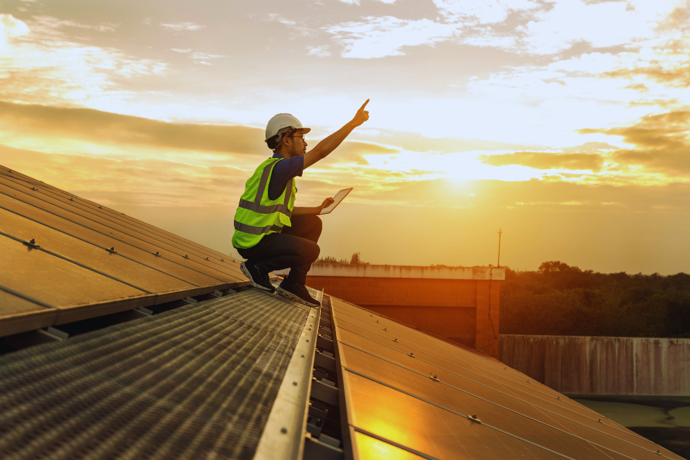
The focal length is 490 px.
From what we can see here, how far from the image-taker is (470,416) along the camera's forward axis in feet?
8.07

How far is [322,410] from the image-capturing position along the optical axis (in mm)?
2061

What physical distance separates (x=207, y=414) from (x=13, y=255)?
1.50 meters

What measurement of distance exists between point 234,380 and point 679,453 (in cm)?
1758

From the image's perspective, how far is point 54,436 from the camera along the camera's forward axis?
3.34ft

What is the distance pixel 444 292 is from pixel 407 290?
1.10 m

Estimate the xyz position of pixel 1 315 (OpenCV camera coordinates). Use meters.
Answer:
(-0.99, 0.25, 1.42)

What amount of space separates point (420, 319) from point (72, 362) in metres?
13.6

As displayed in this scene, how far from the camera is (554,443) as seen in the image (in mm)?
2660

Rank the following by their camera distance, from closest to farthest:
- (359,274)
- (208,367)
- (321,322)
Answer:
(208,367), (321,322), (359,274)

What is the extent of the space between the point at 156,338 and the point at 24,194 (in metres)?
4.01

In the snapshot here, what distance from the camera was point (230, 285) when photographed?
174 inches

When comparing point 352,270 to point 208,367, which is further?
point 352,270

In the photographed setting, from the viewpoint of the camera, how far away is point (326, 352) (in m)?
3.19

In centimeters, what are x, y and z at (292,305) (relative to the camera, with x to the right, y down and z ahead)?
(-48, 69, 447)

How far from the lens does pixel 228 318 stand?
9.41 feet

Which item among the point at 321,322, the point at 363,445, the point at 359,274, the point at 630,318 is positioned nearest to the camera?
the point at 363,445

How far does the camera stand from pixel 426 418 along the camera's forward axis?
208 cm

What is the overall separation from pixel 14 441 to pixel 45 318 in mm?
749

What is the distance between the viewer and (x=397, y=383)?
8.65ft

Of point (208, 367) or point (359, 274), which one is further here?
point (359, 274)

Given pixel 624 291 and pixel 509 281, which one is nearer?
pixel 624 291

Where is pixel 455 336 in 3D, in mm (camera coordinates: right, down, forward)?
(3281, 3188, 14594)
